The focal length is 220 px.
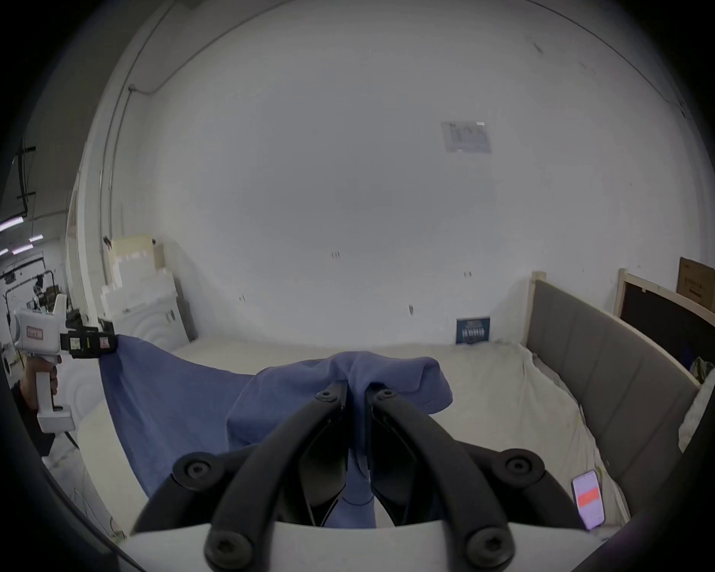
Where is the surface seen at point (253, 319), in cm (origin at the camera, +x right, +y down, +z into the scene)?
(-63.5, 20.5, 121.6)

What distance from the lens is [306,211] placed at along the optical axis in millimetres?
991

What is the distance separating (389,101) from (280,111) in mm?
583

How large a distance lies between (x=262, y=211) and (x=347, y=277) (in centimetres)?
58.2

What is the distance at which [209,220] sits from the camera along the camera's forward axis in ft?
3.705

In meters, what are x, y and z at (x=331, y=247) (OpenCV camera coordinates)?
(-0.124, -0.185, 1.009)

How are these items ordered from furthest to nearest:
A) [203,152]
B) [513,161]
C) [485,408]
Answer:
[203,152], [513,161], [485,408]

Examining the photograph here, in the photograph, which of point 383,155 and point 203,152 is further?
point 203,152

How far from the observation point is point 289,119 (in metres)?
0.883

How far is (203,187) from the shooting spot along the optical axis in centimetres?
108.7

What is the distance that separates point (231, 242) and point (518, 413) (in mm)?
1543

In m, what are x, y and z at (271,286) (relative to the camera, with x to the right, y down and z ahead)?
(-0.476, 0.005, 1.133)

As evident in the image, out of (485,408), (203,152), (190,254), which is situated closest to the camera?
(485,408)

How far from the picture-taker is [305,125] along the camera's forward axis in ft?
2.887

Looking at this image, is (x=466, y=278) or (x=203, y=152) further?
(x=203, y=152)

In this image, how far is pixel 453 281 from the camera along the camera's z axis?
36.65 inches

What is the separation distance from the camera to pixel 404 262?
0.958 m

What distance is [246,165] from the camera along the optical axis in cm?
99.3

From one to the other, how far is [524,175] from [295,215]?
1.141 metres

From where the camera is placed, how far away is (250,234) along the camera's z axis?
3.565 feet

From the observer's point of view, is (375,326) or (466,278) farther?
(375,326)

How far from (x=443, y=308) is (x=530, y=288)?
455mm

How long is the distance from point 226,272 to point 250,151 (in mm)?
739
